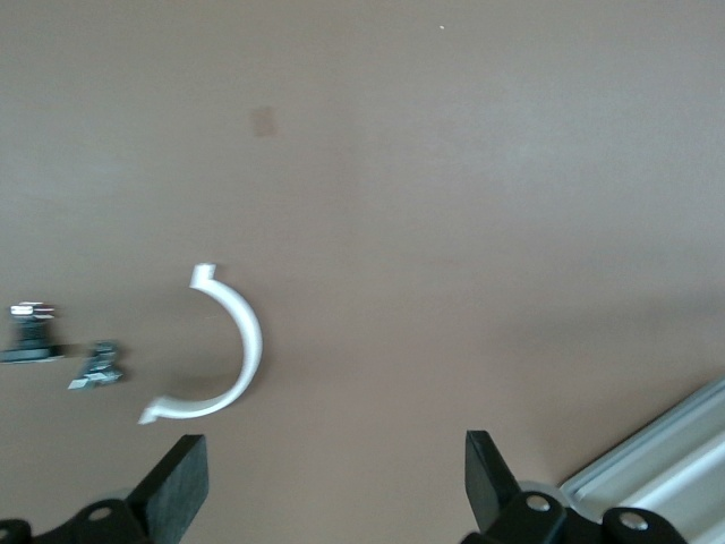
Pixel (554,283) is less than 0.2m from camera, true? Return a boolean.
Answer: False
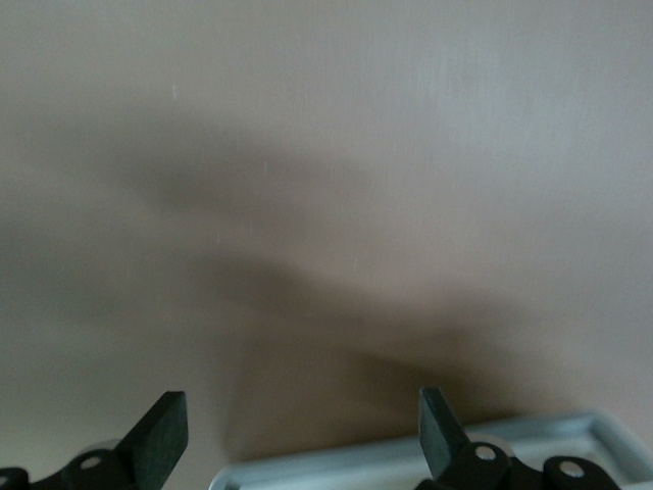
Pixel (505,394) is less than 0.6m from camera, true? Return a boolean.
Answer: True
